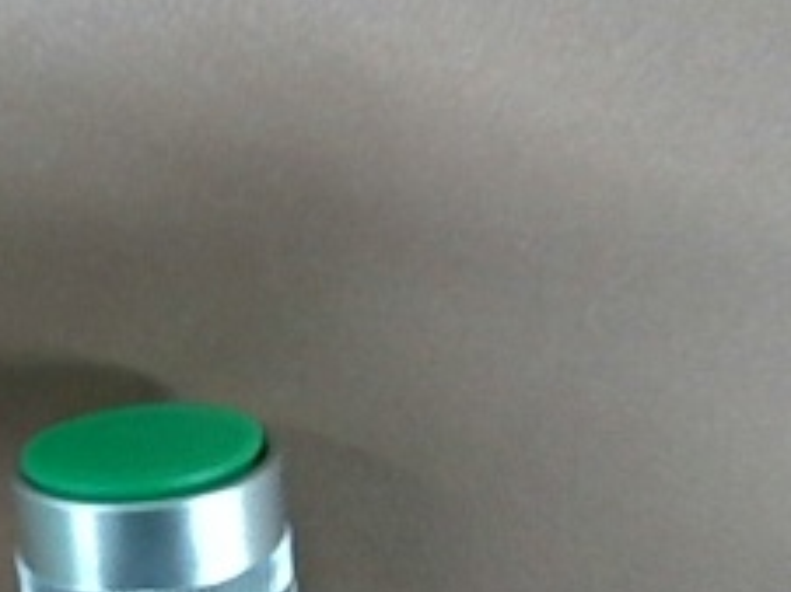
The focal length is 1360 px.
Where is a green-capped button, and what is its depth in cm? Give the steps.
Position in the image: (138, 453)
Edge pixels: (21, 466), (264, 439)
Size in the image = √((264 - 21)² + (466 - 439)²) = 244 px
Real size ≈ 2.4 cm
Distance = focal length × real size / size in the image = 1360 × 2.4 / 244 = 13.4 cm
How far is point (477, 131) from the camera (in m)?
0.147
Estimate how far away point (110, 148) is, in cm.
14.1
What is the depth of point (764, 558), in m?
0.170
